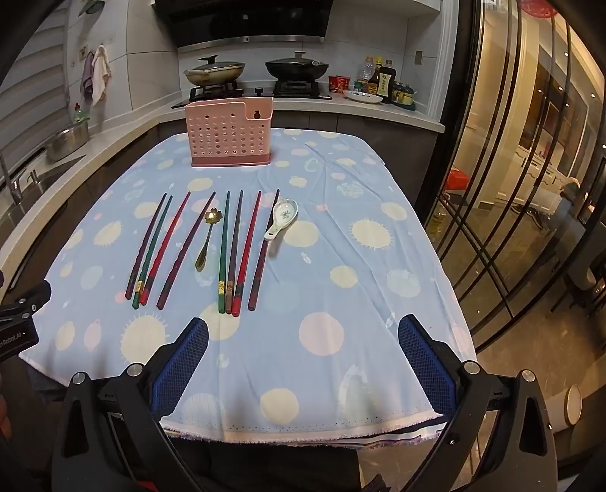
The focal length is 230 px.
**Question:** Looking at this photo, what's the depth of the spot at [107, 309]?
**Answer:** Approx. 8.4 in.

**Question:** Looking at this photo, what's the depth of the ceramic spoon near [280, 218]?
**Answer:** Approx. 13.7 in.

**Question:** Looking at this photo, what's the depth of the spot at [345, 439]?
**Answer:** Approx. 6.4 in.

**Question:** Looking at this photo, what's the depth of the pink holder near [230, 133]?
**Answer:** Approx. 16.6 in.

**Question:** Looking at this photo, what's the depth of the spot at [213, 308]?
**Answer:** Approx. 9.4 in.

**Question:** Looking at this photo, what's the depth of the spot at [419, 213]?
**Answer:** Approx. 50.2 in.

